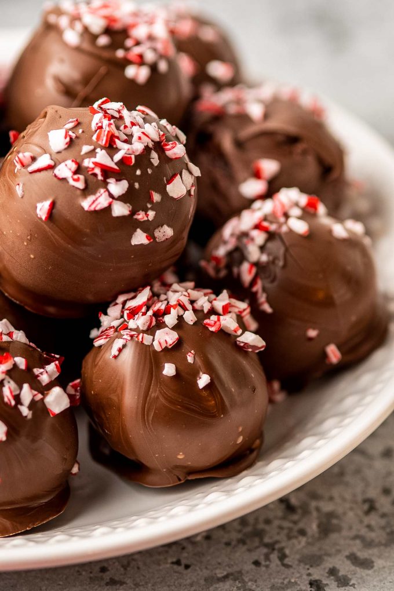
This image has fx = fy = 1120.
The chocolate truffle @ (174, 386) width?
Answer:
3 cm.
